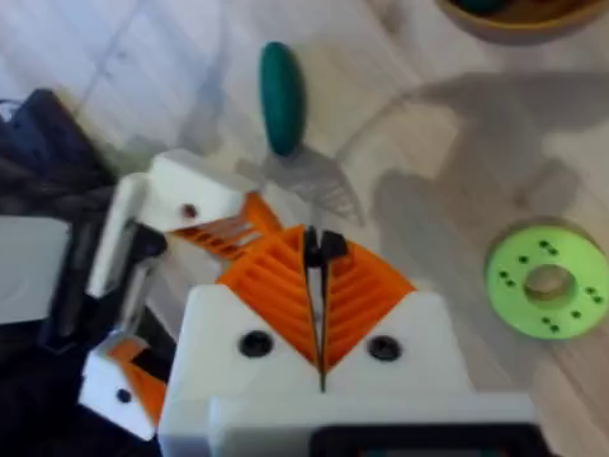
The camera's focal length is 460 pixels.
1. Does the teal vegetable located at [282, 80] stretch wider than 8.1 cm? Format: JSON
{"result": false}
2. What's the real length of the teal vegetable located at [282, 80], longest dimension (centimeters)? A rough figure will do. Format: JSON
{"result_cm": 9}
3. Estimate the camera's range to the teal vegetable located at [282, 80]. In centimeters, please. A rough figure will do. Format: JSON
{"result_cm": 37}
